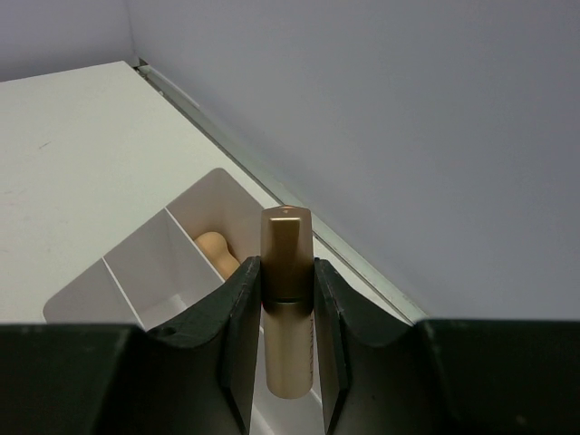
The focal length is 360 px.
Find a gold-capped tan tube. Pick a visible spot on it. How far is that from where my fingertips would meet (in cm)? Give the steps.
Where the fingertips would meet: pixel (286, 266), depth ≈ 14.9 cm
Gold-capped tan tube: pixel (286, 254), depth ≈ 12.8 cm
Forward = object depth − fingertip depth = 12.8 − 14.9 = -2.1 cm
Right of the fingertips ≈ 0.0 cm
Down from the fingertips ≈ -0.7 cm
Straight-line distance = √(forward² + right² + down²) = √((-2.1)² + 0.0² + (-0.7)²) = 2.2 cm
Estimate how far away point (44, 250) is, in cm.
35.0
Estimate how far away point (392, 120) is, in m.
0.309
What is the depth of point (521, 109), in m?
0.229
